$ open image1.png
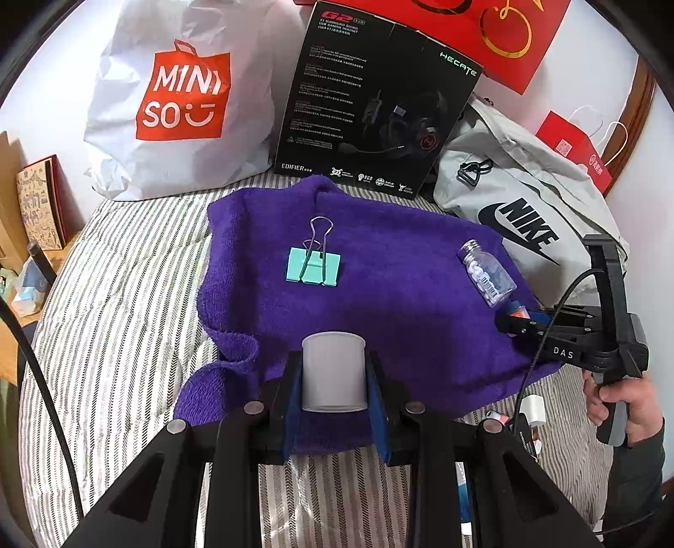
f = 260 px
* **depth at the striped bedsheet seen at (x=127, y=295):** 162 millimeters
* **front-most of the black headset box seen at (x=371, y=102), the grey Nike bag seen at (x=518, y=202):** the black headset box
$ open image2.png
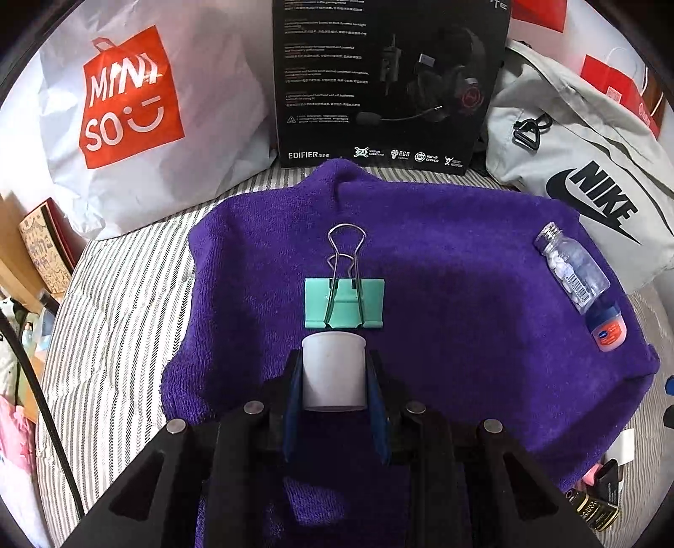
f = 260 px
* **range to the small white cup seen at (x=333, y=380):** 96 millimeters
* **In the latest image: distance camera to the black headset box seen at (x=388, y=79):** 161 millimeters
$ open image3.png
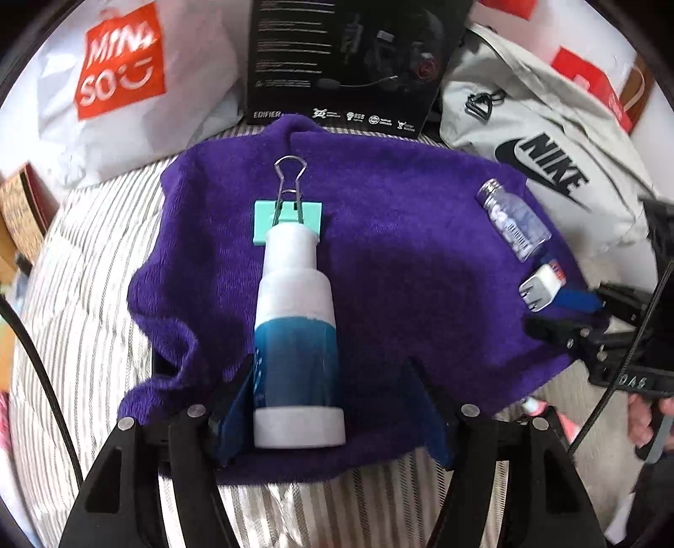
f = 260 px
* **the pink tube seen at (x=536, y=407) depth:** 125 millimeters
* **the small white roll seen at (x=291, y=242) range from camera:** 122 millimeters
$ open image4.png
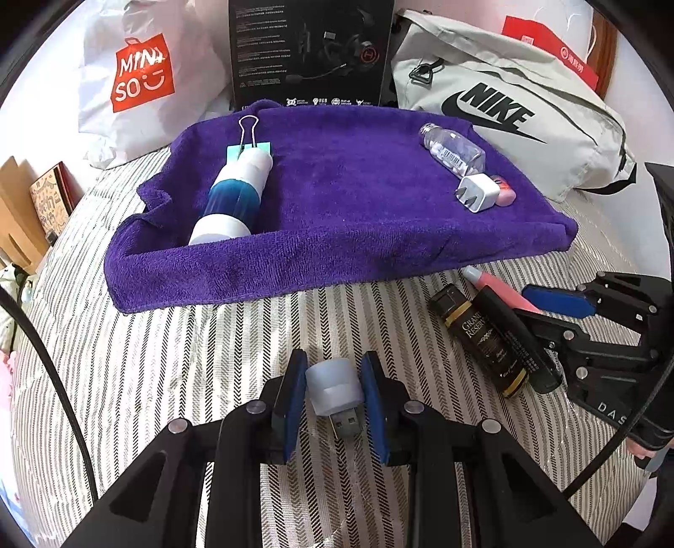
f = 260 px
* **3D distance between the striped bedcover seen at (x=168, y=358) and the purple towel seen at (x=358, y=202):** 164 millimeters
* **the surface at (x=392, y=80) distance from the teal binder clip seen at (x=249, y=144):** 267 millimeters
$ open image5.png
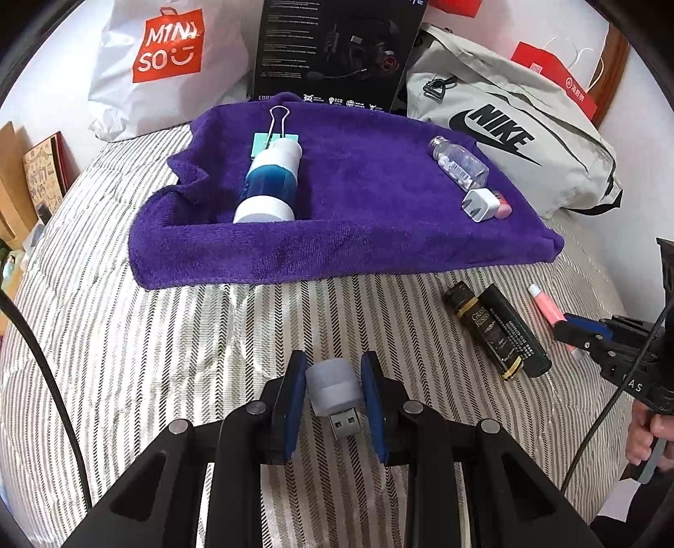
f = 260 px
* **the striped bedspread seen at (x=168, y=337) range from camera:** 120 millimeters
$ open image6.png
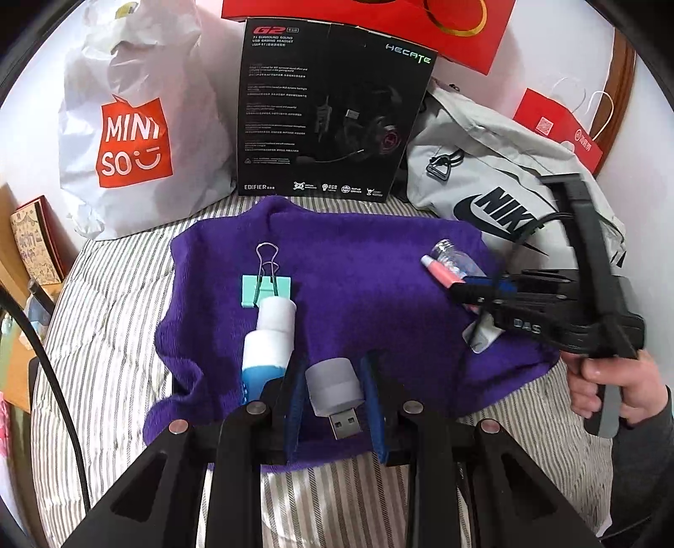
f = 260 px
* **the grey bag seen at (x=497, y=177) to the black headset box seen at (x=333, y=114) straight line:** 218 millimeters
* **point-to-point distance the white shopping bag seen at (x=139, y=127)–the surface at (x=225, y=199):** 168 millimeters
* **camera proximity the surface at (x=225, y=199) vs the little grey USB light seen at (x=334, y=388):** the little grey USB light seen at (x=334, y=388)
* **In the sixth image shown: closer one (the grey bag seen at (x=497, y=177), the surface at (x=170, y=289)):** the surface at (x=170, y=289)
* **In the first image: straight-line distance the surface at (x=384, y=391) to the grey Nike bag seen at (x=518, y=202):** 337 millimeters
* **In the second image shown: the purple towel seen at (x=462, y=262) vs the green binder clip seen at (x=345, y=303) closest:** the green binder clip
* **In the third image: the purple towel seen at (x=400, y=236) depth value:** 175 millimeters
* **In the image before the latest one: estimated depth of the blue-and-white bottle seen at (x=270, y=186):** 138 millimeters
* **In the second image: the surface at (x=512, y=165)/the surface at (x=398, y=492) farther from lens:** the surface at (x=512, y=165)
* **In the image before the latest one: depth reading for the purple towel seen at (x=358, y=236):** 137 millimeters
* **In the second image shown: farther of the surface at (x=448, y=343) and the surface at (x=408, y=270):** the surface at (x=408, y=270)
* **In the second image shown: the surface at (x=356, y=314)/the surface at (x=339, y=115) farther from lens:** the surface at (x=339, y=115)
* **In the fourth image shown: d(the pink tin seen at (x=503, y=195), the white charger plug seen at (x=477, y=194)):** 43 millimeters
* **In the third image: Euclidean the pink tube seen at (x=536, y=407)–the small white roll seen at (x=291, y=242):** 191 millimeters
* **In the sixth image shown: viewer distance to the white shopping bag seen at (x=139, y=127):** 134 millimeters
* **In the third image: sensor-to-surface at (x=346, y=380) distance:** 124 millimeters
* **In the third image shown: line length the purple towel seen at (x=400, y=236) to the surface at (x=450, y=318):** 66 millimeters
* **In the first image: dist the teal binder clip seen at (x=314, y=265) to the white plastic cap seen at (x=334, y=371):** 120 millimeters
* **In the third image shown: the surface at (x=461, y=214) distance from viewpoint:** 203 millimeters
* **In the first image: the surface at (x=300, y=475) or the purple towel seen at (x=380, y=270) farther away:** the purple towel seen at (x=380, y=270)
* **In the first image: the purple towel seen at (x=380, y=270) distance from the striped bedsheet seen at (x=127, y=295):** 227 millimeters
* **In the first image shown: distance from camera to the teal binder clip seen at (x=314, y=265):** 205 millimeters
